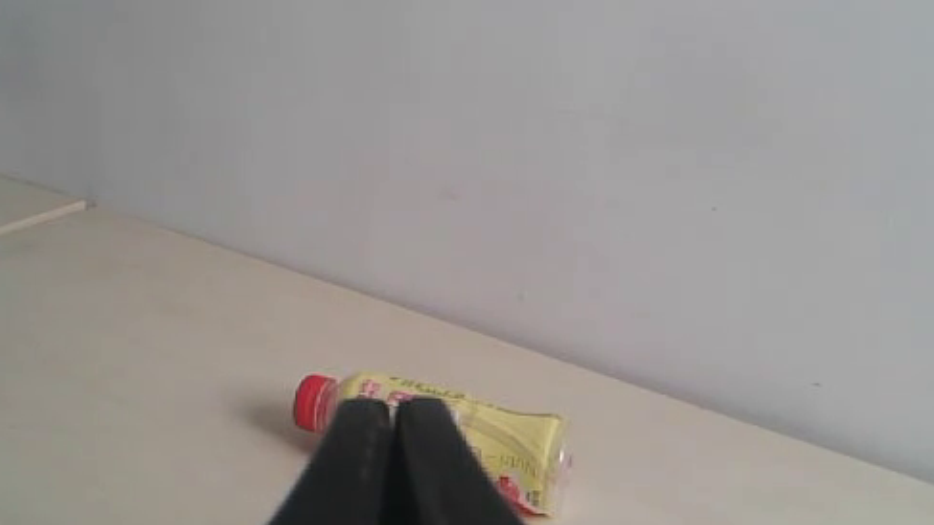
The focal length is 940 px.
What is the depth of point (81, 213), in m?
1.157
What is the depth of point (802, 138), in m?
0.708
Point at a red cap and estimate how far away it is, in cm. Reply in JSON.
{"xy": [309, 389], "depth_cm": 70.3}
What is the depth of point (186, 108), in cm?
104.2
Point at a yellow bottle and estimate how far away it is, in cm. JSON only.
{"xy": [518, 451], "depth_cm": 61.8}
